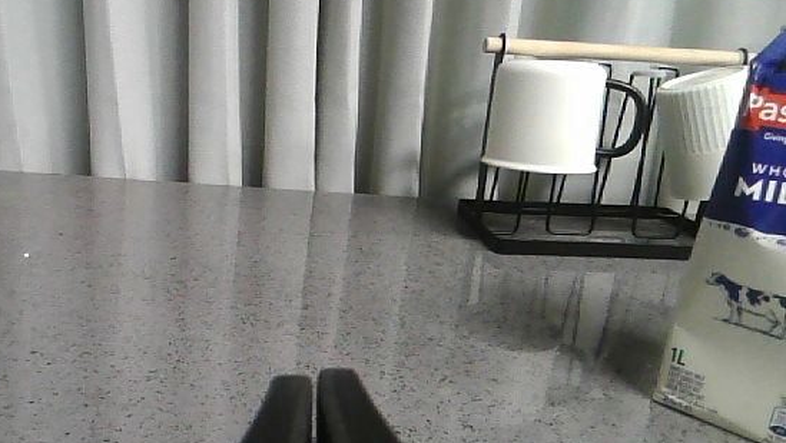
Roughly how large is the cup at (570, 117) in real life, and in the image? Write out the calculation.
Actual size: about 13.0 cm
Opposite edges: (490, 112), (644, 123)
Apparent size = sqrt((644 - 490)^2 + (123 - 112)^2) = 154 px
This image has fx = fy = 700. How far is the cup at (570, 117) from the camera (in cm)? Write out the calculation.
Distance from the camera = focal length * actual size / apparent size = 700 * 13.0 / 154 = 59.1 cm
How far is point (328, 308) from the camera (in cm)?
47.6
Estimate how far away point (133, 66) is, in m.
0.727
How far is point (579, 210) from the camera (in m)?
0.730
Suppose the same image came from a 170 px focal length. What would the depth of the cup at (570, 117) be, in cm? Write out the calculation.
Distance from the camera = focal length * actual size / apparent size = 170 * 13.0 / 154 = 14.4 cm
